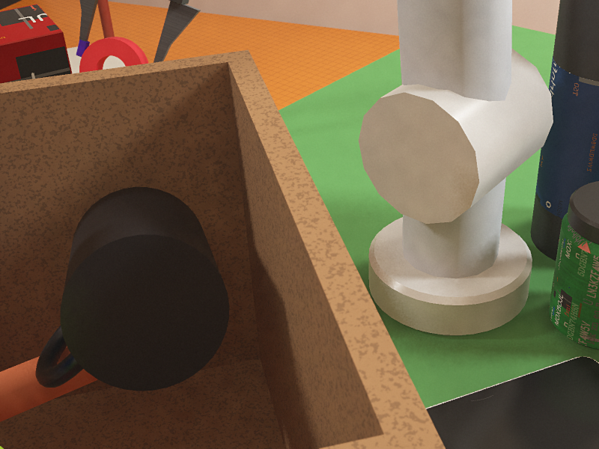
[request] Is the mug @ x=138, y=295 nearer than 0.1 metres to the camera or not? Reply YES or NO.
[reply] NO
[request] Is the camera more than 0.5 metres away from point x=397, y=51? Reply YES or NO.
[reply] YES
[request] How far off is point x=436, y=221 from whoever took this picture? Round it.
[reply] Approximately 0.53 metres
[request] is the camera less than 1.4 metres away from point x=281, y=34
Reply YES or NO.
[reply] NO
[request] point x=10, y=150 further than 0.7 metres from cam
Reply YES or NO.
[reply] NO
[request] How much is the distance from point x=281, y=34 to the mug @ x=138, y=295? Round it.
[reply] Approximately 3.23 metres
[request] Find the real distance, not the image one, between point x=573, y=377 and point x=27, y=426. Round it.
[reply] Approximately 0.35 metres
